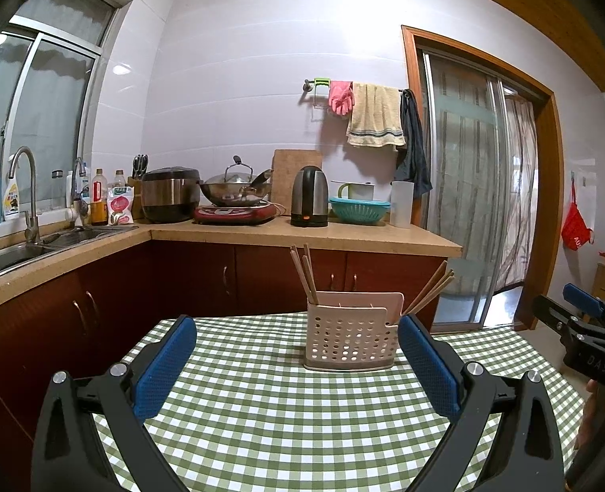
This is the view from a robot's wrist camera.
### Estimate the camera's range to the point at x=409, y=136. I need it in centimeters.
109.8

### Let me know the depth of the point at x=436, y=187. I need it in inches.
58.5

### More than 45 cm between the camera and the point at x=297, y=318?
Yep

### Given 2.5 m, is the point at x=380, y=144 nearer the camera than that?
Yep

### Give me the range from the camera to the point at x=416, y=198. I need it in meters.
1.161

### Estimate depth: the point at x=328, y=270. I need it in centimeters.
79.1

